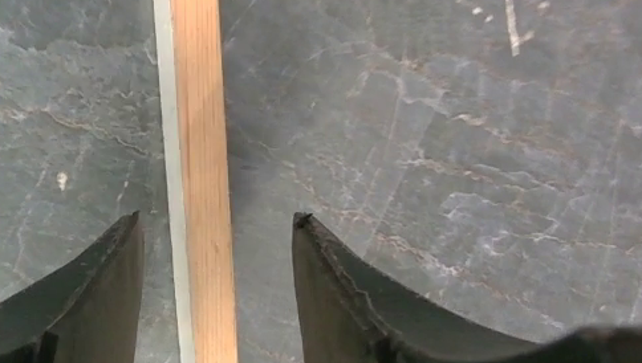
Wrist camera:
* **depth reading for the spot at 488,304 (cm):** 27.5
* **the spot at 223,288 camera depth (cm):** 20.6
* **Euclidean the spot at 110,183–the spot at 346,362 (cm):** 12.7
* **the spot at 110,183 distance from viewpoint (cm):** 18.0
